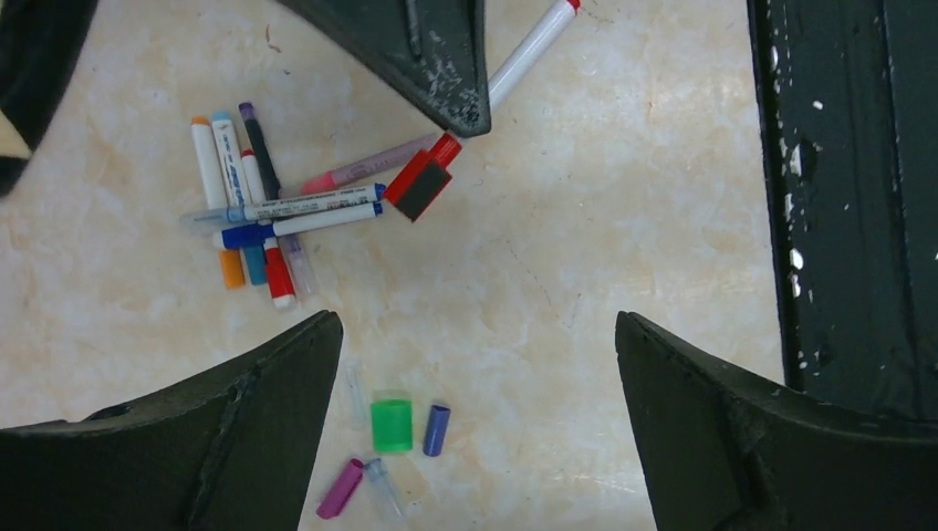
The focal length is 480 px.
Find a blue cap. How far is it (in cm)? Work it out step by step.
Pixel: (438, 420)
Endpoints: (430, 456), (441, 407)
Size in the image = sqrt((441 - 430)**2 + (456 - 407)**2) = 50 px
Physical size ~ 3.2 cm
Distance = focal length * physical size / size in the image = 480 * 3.2 / 50 = 30.7 cm
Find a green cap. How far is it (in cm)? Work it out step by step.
Pixel: (392, 425)
Endpoints: (391, 399), (391, 451)
Size in the image = 451 - 399 = 52 px
Physical size ~ 3.2 cm
Distance = focal length * physical size / size in the image = 480 * 3.2 / 52 = 29.5 cm
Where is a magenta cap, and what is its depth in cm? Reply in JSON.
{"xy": [333, 503], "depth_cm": 30.9}
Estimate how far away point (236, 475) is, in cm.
8.5
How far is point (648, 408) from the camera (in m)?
0.121
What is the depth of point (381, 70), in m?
0.154
